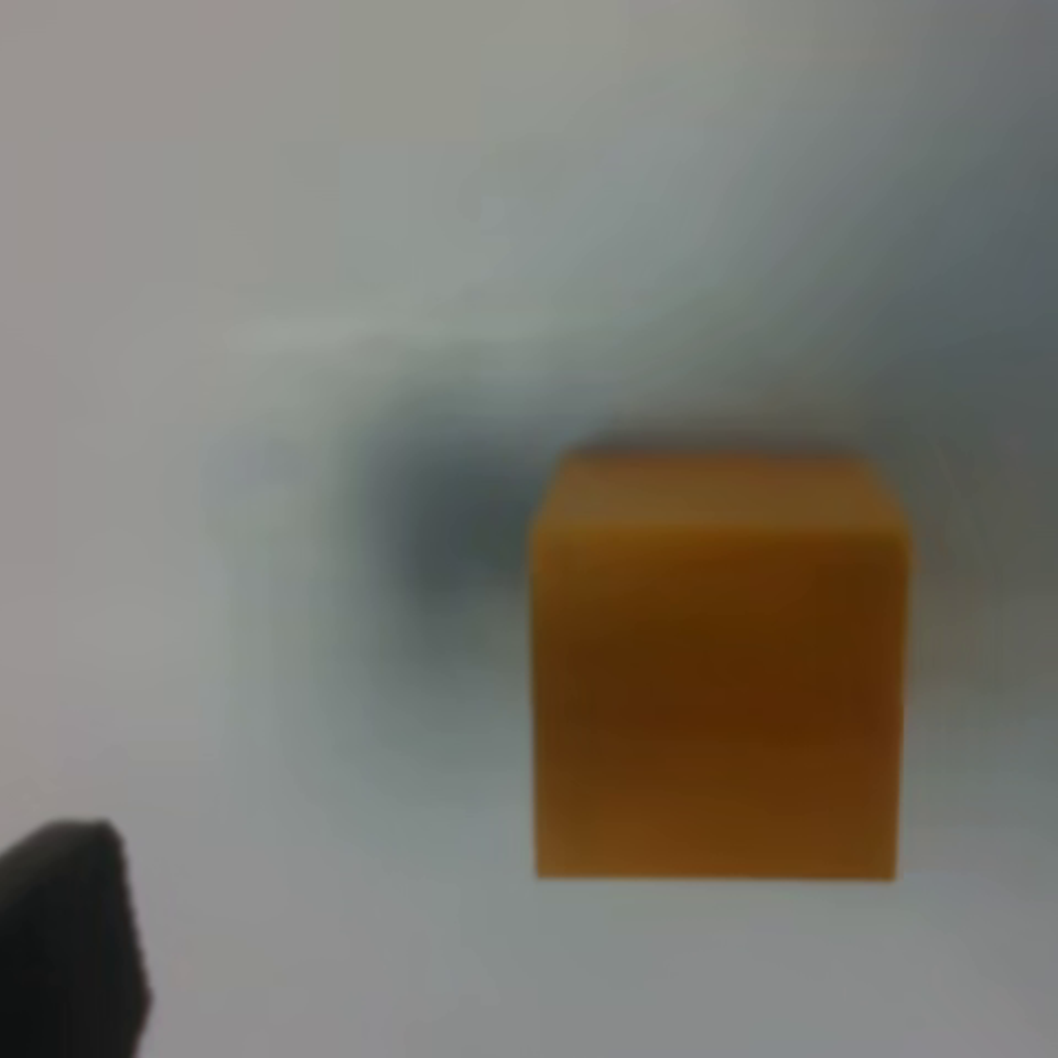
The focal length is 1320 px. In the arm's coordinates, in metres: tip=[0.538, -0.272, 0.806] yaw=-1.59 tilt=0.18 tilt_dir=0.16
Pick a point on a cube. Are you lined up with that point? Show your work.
Cube: at (717, 660)
Going straight down, the gripper lands at: (667, 790)
Error right in the image ≈ 0.005 m
Error up in the image ≈ 0.014 m
Image right, in the arm's axes = (cos(yaw), sin(yaw)) = (cos(-1.59), sin(-1.59)) = (-0.019, -1.000)
Image up, in the arm's axes = (-sin(yaw), cos(yaw)) = (1.000, -0.019)
Move = error right · image right + error up · image up = 0.005 · (-0.019, -1.000) + 0.014 · (1.000, -0.019) = (0.014, -0.005) m
New position = tip + move = (0.538, -0.272) + (0.014, -0.005) = (0.552, -0.277) m
Distance to move = √(0.014² + (-0.005)²) = 0.015 m
Lined up (within 0.02 m)? 0.015 < 0.02, so yes
